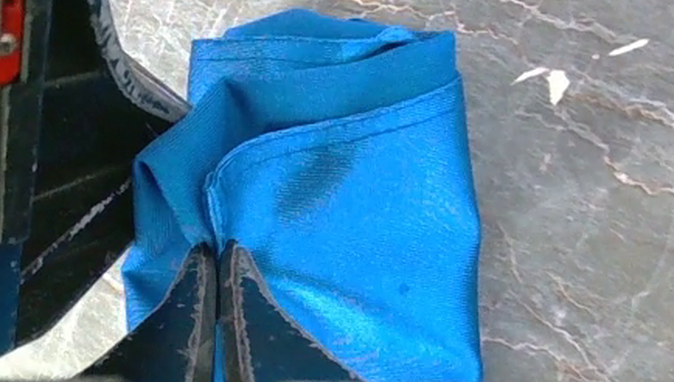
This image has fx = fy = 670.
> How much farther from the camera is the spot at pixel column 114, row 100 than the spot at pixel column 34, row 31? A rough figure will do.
~49 mm
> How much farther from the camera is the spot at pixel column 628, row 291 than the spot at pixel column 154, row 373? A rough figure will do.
~92 mm
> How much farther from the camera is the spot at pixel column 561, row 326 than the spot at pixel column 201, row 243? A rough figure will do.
~34 mm
